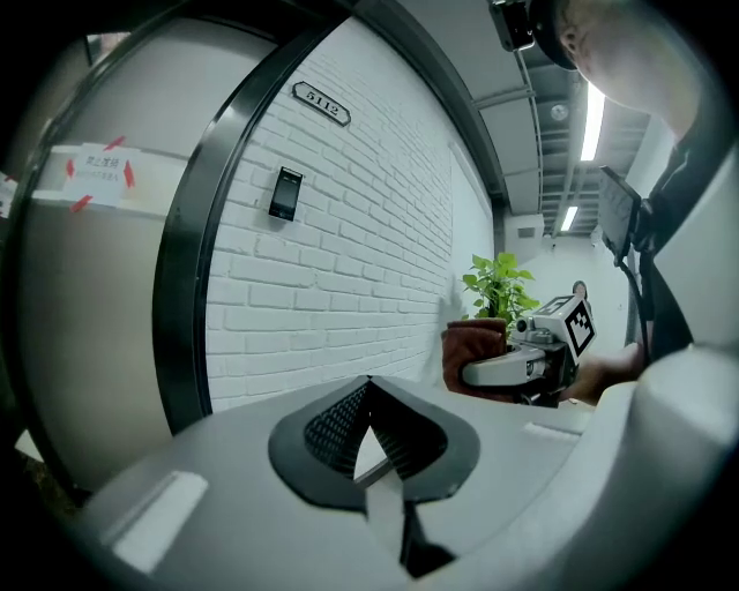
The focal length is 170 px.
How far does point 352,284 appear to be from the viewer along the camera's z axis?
25.00 inches

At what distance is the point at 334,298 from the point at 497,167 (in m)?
3.329

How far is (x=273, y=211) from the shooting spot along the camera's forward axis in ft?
1.304

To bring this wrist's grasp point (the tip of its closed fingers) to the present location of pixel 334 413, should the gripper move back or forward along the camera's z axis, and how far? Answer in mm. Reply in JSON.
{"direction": "back", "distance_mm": 37}

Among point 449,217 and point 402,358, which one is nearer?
point 402,358

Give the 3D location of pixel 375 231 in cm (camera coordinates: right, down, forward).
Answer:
(2.4, -26.0, 69.7)

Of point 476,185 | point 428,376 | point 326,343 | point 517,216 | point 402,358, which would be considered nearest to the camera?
point 326,343

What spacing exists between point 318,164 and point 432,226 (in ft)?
2.617

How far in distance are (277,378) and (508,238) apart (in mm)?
4234

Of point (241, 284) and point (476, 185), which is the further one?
point (476, 185)

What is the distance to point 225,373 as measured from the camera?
0.352m

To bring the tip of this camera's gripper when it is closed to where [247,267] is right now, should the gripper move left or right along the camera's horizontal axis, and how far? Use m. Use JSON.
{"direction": "left", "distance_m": 0.321}

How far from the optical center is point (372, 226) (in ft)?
2.245

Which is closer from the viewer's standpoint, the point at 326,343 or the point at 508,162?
the point at 326,343

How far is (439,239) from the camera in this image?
112.7cm

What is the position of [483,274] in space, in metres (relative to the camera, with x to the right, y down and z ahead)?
(0.888, -0.157, 1.227)

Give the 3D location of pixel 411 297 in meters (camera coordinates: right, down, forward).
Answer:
(0.222, 0.017, 0.916)

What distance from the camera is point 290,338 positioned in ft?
1.577

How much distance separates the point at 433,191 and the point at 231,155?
114.7 centimetres

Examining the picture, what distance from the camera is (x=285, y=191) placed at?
0.413 metres

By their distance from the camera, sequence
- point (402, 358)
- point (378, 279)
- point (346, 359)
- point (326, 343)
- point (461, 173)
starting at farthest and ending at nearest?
point (461, 173) → point (402, 358) → point (378, 279) → point (346, 359) → point (326, 343)

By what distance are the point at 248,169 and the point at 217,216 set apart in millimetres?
161

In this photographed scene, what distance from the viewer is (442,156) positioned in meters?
1.188

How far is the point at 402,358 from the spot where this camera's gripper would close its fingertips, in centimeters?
86.2

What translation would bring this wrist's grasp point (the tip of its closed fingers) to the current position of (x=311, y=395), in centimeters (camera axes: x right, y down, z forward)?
(-3.9, 0.1, -2.7)

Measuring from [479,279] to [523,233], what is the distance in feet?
10.449

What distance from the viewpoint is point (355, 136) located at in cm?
57.9
